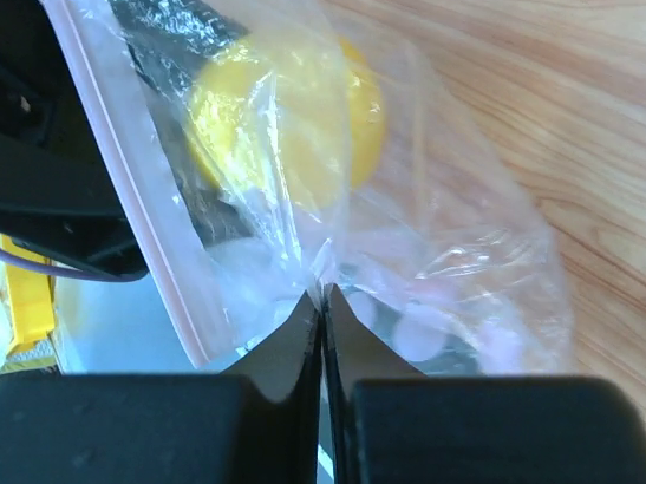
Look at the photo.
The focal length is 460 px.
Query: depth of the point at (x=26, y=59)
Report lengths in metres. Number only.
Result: 0.150
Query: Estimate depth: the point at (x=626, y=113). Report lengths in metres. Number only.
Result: 0.159
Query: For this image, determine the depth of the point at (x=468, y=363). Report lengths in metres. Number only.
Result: 0.210
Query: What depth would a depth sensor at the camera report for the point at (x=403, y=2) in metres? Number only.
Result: 0.226
